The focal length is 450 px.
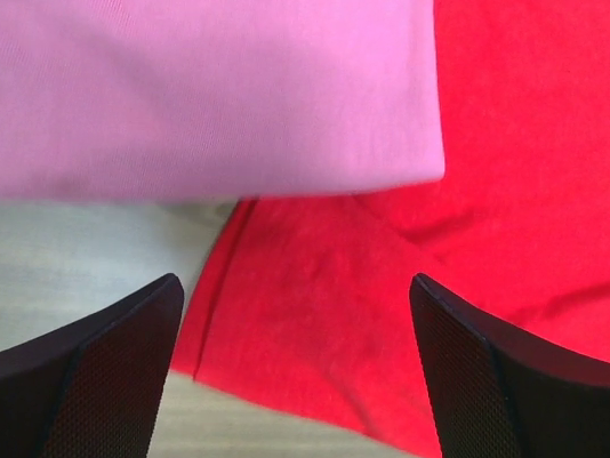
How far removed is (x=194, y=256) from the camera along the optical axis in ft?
0.706

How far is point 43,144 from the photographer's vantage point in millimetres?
127

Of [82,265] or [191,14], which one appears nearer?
[191,14]

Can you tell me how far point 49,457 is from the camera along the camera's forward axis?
0.077 meters

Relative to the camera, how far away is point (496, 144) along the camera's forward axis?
22.9 cm

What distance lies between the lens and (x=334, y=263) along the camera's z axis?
0.228 metres

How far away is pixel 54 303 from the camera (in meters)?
0.208

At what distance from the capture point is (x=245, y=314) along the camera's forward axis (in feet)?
0.738

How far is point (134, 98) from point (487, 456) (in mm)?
125

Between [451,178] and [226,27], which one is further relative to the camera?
[451,178]

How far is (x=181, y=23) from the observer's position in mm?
127

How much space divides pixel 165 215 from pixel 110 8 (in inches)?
4.01

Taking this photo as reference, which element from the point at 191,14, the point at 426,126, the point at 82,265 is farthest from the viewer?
the point at 82,265

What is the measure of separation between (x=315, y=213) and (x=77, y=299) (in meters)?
0.120

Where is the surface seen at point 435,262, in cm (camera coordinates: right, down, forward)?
(7.0, 1.8, 23.9)

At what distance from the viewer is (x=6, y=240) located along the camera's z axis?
198 mm

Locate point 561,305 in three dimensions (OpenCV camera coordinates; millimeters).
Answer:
(153, 46, 263)

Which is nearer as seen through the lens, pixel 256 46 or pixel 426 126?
pixel 256 46

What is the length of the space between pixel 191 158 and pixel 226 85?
0.081 ft

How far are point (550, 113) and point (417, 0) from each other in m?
0.110

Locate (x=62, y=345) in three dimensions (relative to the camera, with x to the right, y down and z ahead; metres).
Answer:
(-0.048, 0.023, 0.088)

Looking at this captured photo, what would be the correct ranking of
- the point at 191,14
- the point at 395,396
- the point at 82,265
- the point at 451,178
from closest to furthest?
the point at 191,14 < the point at 82,265 < the point at 451,178 < the point at 395,396

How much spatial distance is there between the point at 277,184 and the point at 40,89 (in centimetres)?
7.5
